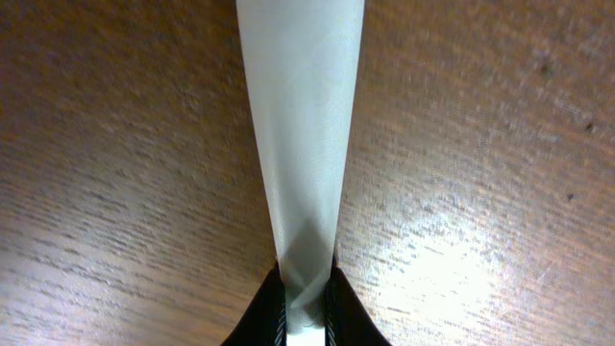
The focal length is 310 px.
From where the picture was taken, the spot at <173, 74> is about seven centimetres away.
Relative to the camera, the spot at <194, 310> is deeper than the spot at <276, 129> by four centimetres.
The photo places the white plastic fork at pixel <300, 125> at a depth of seven centimetres.
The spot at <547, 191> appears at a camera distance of eight centimetres.
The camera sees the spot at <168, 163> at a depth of eight centimetres.
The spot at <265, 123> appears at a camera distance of seven centimetres.
